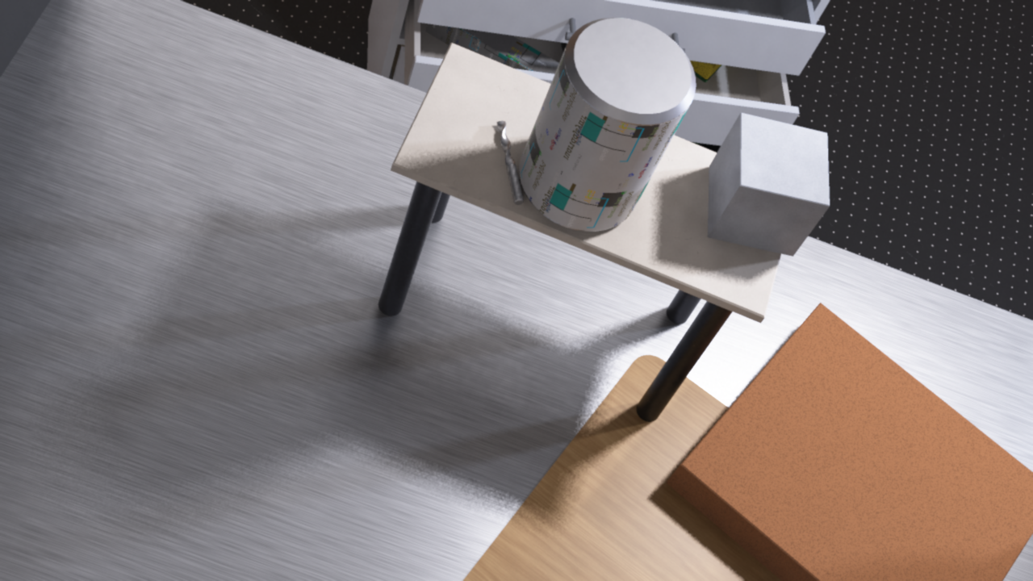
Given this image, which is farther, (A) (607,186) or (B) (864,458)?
(B) (864,458)

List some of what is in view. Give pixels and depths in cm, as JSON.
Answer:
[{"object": "can", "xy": [605, 123], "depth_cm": 77.7}]

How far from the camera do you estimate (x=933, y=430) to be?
1010 mm

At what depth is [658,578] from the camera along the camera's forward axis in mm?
935

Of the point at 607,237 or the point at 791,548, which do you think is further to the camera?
the point at 791,548

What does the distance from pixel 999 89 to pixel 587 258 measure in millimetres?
1821

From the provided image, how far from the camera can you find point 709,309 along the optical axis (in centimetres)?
87.9

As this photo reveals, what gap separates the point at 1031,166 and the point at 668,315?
5.672 feet

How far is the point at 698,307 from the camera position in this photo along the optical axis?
105.6 cm

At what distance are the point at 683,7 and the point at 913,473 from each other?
3.540 feet

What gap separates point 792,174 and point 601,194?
11.5cm

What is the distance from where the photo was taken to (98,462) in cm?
88.7

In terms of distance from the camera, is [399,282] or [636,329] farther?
[636,329]

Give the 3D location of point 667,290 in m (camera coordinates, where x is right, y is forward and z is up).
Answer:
(0.109, 1.057, 0.000)

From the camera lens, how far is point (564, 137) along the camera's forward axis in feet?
2.637

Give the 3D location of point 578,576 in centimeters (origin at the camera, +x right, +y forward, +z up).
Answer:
(3.9, 92.2, -17.9)

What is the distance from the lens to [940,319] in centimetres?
110.3

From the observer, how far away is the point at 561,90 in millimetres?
791
